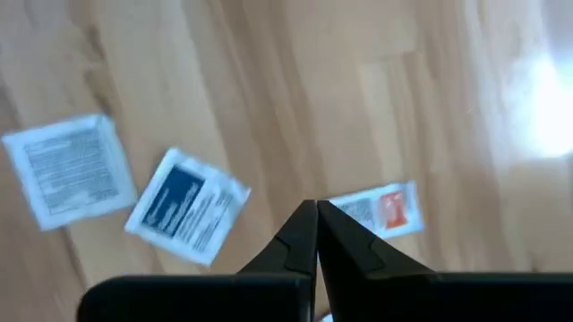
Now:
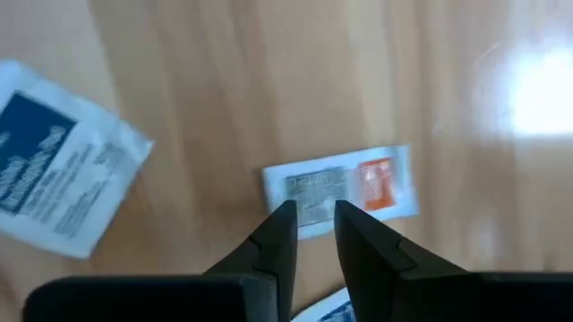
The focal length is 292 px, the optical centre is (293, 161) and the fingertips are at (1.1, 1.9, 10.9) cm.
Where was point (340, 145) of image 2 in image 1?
[367, 183]
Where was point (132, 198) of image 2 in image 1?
[236, 227]
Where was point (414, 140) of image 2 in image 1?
[417, 177]
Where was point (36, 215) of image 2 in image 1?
[183, 238]
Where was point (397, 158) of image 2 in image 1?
[406, 191]
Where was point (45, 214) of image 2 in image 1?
[187, 237]
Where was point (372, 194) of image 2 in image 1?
[390, 216]
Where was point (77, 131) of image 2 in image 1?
[206, 185]
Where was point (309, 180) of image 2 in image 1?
[347, 208]
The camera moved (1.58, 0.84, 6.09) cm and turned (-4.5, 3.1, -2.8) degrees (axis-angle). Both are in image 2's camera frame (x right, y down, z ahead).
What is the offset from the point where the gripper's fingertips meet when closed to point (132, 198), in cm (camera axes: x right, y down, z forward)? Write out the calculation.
Same point in image 1: (236, 227)
Lens distortion: small
With the camera's turn undone = (236, 227) rotated by (4.5, -3.1, 2.8) degrees = (218, 201)
Shift in x = 218 − 132 = 86 px
Pixels from centre = 218 − 293 = -75 px
Depth = (focal length × move right − pixels from centre × move ahead) ÷ shift = (292 × 1.58 − (-75) × 6.09) ÷ 86 = (461.36 − (-456.75)) ÷ 86 = 918.11 ÷ 86 = 10.7 cm
Right of the camera = (x − centre x) × depth ÷ focal length = (132 − 293) × 10.7 ÷ 292 = -5.9 cm
Down from the camera = (y − centre y) × depth ÷ focal length = (198 − 161) × 10.7 ÷ 292 = 1.4 cm
Offset = (right, down, depth) − fingertips = (-5.9, 1.4, 10.7) − (1.1, 1.9, 10.9) = (-7.0, -0.5, -0.2) cm
Between the fingers? no
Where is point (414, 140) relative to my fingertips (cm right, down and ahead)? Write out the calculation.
Same point in image 1: (417, 177)
Lens distortion: small
With the camera's turn undone = (417, 177) rotated by (4.5, -3.1, 2.8) degrees = (398, 159)
Shift in y = 159 − 140 = 19 px
Pixels from centre = 159 − 161 = -2 px
Depth = (focal length × move down − pixels from centre × move ahead) ÷ shift = (292 × 0.84 − (-2) × 6.09) ÷ 19 = (245.28 − (-12.18)) ÷ 19 = 257.46 ÷ 19 = 13.6 cm
Right of the camera = (x − centre x) × depth ÷ focal length = (414 − 293) × 13.6 ÷ 292 = 5.6 cm
Down from the camera = (y − centre y) × depth ÷ focal length = (140 − 161) × 13.6 ÷ 292 = -1.0 cm
Offset = (right, down, depth) − fingertips = (5.6, -1.0, 13.6) − (1.1, 1.9, 10.9) = (4.5, -2.9, 2.7) cm
Between the fingers? no
